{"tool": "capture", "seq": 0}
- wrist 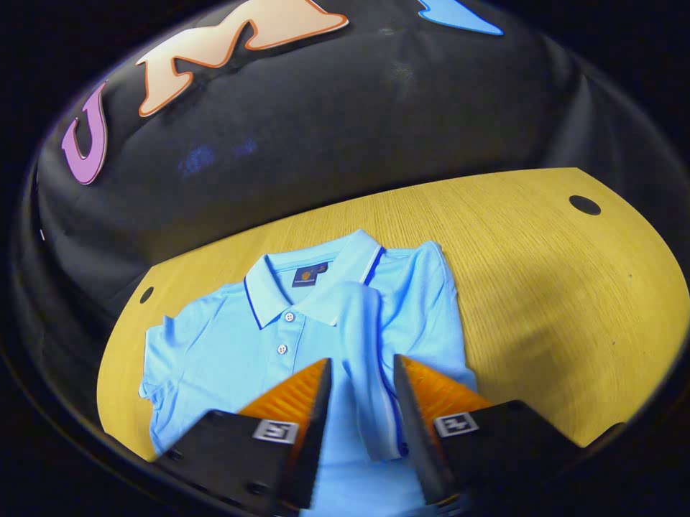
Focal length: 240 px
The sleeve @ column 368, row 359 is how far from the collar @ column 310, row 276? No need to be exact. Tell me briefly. Close to 13 cm.
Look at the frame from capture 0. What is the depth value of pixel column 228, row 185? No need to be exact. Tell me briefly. The camera is 33 cm from pixel column 228, row 185.
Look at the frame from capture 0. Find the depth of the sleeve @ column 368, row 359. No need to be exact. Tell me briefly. About 15 cm.
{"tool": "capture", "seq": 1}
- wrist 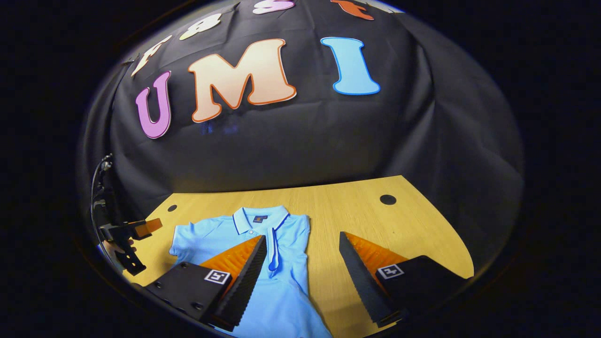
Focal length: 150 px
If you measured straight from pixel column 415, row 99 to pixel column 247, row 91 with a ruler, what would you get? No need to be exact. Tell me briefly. Close to 64 cm.
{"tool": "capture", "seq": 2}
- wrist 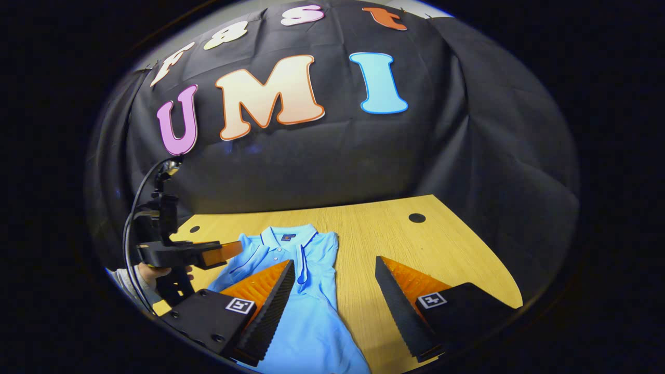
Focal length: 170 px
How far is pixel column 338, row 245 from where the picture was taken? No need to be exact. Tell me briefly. Around 41 cm.
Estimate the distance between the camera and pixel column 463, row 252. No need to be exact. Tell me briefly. 30 cm or so.
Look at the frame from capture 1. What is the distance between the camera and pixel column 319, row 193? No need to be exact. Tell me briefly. Estimated at 50 cm.
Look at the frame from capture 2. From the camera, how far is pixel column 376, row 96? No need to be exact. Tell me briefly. Its depth is about 44 cm.
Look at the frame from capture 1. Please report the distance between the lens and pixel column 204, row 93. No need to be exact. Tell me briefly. It's 34 cm away.
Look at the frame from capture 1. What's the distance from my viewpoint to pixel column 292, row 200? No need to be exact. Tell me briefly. Close to 49 cm.
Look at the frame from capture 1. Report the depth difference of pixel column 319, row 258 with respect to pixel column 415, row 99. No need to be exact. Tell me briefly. Roughly -13 cm.
